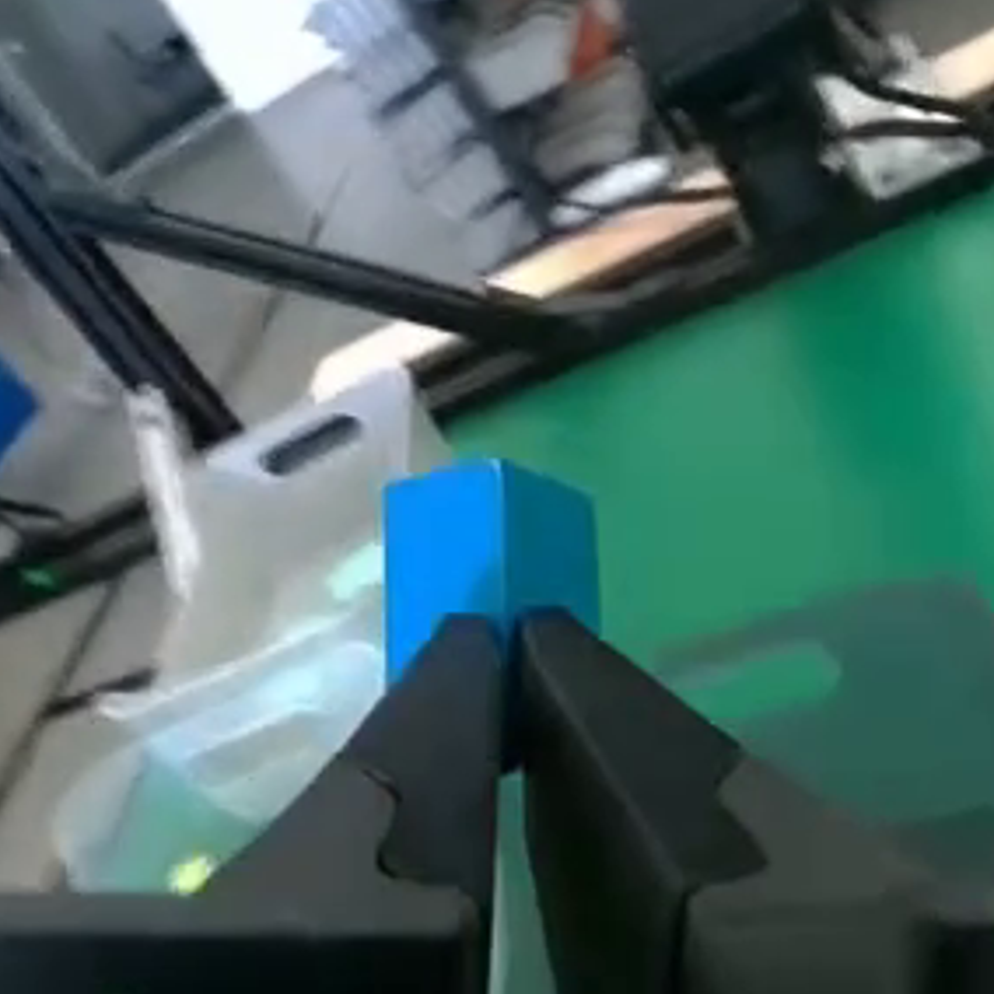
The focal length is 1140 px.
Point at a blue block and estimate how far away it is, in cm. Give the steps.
Pixel: (488, 526)
Opposite edges: (458, 467), (501, 633)
Apparent span = sqrt((501 - 458)**2 + (633 - 467)**2) = 171 px
Physical span ~ 1.7 cm
Distance = focal length * physical span / apparent span = 1140 * 1.7 / 171 = 11.3 cm
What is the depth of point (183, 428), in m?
0.668
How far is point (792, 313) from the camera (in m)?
0.526
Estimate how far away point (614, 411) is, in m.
0.550
